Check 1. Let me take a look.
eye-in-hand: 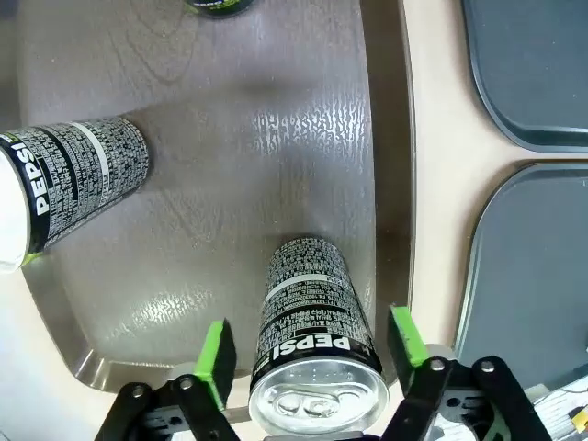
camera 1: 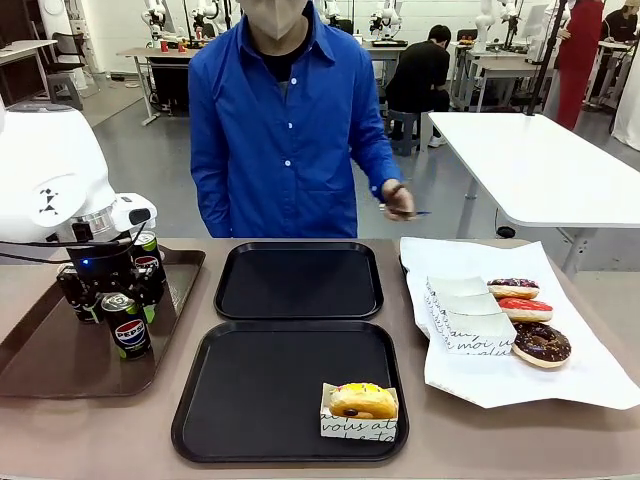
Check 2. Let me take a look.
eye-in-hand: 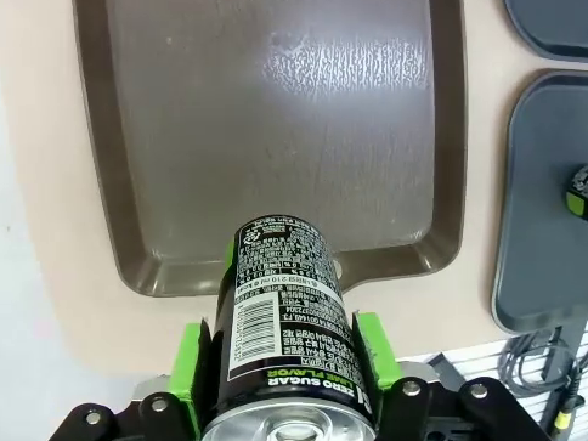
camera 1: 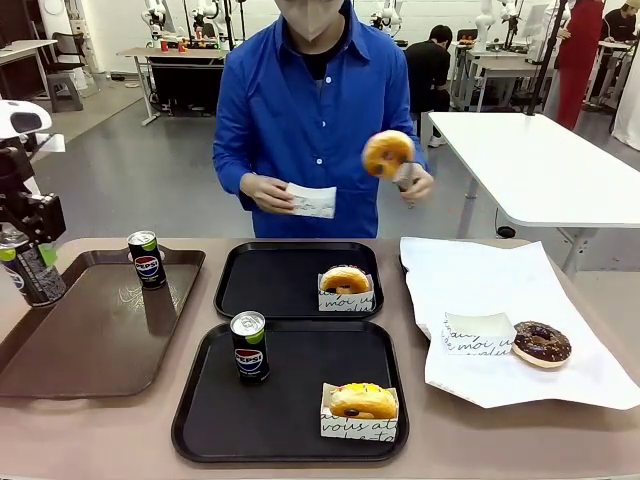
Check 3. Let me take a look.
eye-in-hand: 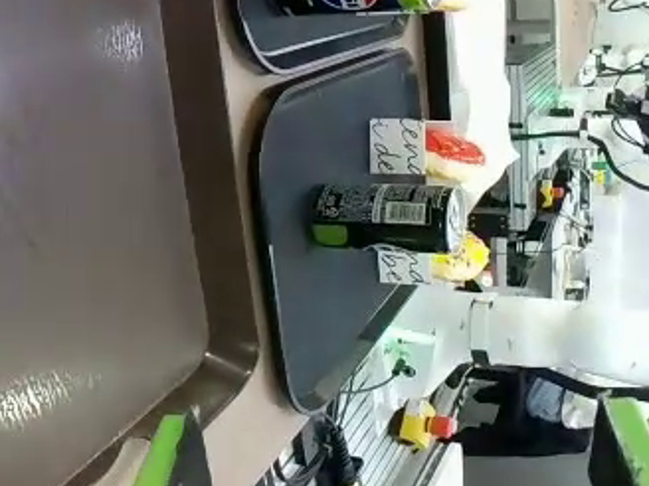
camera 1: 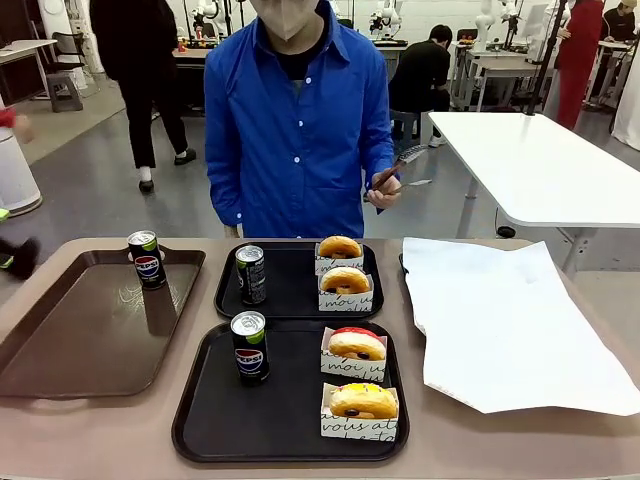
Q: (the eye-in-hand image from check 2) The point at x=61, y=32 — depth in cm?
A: 29
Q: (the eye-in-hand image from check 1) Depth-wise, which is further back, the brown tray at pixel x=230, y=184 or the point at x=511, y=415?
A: brown tray at pixel x=230, y=184
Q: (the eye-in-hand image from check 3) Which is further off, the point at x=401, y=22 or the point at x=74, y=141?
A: point at x=401, y=22
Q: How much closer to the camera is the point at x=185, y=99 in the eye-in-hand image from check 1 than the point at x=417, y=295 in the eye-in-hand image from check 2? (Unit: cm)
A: 22
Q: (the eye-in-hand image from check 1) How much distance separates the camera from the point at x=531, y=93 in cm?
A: 18
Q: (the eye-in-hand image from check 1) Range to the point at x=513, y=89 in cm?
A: 18
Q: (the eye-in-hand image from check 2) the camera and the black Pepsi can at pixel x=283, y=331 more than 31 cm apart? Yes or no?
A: No
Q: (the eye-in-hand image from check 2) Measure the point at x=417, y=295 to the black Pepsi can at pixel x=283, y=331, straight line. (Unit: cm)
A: 30
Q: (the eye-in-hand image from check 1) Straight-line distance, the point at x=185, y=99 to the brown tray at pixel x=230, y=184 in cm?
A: 6
